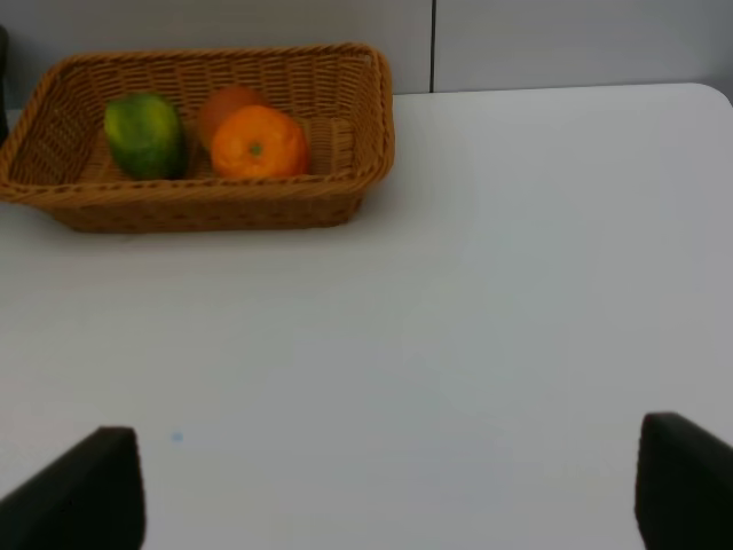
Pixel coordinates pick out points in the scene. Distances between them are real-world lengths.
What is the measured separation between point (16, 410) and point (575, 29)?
55.8 centimetres

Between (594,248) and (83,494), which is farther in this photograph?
(594,248)

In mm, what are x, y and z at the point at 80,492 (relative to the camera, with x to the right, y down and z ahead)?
(-40, 29, 97)

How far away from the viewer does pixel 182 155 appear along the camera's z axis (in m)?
0.571

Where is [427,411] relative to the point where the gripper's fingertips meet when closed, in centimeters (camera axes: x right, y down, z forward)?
(3.4, 5.1, 31.2)

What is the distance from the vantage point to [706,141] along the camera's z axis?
24.00 inches

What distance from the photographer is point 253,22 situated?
63.5cm

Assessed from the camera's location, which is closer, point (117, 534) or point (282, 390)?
point (117, 534)

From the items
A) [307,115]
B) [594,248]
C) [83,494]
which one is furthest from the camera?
[307,115]

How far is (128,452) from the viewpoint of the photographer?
0.115 metres

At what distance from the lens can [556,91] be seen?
26.76 inches

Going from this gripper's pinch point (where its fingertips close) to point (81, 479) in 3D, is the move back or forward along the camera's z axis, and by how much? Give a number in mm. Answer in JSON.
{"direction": "back", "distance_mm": 22}

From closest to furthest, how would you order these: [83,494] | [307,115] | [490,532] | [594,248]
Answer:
[83,494]
[490,532]
[594,248]
[307,115]

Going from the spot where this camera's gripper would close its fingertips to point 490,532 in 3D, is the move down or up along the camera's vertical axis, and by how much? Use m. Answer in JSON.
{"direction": "down", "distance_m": 0.106}

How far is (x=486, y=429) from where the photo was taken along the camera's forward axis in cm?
42.1

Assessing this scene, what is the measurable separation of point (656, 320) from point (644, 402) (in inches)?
2.80

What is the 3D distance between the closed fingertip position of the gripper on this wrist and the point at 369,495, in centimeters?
29.0

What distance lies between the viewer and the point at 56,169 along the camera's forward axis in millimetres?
569

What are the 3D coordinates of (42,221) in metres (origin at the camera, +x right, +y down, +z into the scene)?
(-0.267, -0.049, 0.578)

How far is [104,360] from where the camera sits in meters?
0.473

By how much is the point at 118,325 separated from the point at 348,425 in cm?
18.7

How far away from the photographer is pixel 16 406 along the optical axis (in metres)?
0.451

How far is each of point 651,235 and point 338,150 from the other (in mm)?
263

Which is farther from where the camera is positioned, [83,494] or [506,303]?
[506,303]

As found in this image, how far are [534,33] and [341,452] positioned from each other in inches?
17.22

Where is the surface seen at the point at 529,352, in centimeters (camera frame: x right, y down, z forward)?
(10.9, 4.8, 45.9)

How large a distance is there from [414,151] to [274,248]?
6.59 inches
